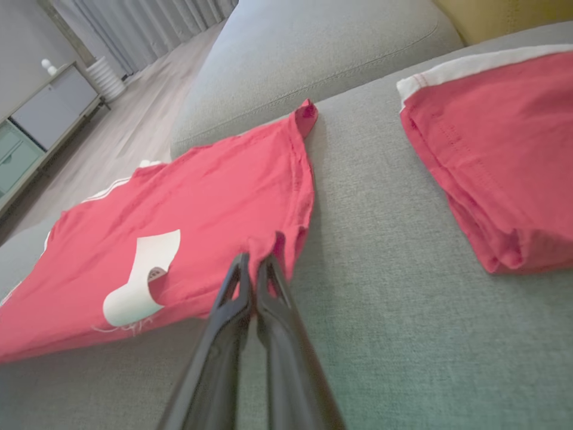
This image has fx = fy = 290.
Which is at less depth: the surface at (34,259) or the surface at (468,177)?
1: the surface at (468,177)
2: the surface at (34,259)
1
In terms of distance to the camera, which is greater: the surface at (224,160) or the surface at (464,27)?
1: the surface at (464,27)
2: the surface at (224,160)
1
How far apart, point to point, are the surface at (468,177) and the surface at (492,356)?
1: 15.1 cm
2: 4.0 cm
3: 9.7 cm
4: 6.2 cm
3
